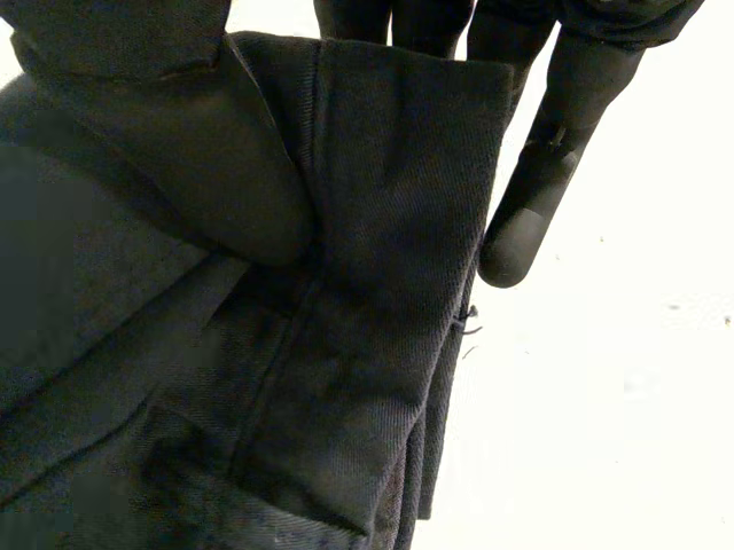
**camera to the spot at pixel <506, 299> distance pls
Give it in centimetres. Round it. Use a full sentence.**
The range from the camera to the spot at pixel <506, 299> is 62 centimetres.

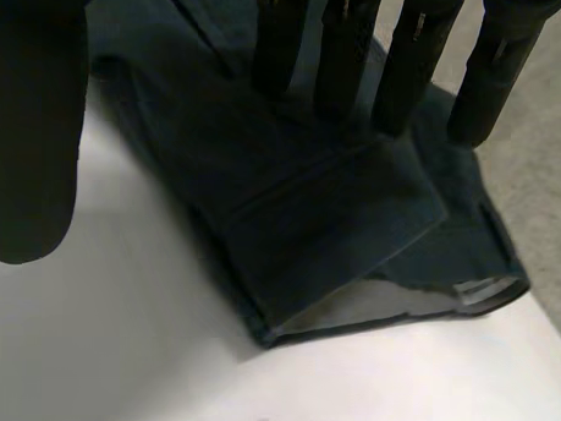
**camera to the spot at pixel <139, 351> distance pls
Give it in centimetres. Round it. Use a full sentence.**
The range from the camera to the spot at pixel <139, 351> is 17 centimetres.

